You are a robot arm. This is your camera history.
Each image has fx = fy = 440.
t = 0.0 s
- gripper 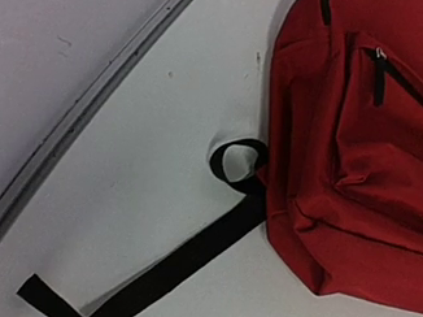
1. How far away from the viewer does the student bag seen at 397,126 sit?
about 38.5 centimeters
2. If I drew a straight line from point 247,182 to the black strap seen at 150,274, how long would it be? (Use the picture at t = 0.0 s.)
about 11.8 centimeters
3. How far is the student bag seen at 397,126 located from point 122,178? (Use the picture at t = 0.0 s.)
about 25.2 centimeters
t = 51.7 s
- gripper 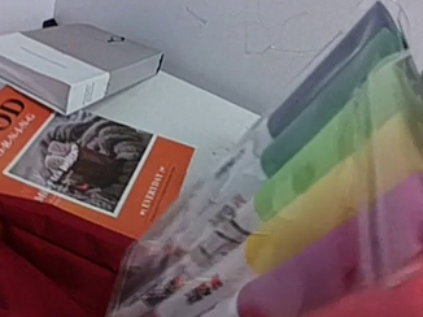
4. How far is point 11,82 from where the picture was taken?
about 54.2 centimeters
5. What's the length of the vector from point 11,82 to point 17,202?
about 23.6 centimeters
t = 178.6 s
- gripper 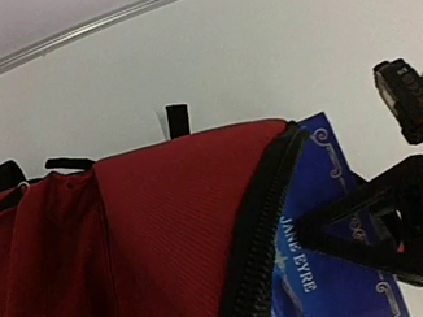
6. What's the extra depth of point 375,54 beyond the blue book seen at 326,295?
about 33.8 centimeters
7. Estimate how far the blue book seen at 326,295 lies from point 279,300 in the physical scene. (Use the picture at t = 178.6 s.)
about 2.6 centimeters
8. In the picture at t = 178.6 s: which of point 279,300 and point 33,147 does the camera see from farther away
point 33,147
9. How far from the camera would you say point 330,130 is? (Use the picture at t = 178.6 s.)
about 25.9 centimeters
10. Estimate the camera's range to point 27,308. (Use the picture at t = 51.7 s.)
about 29.2 centimeters
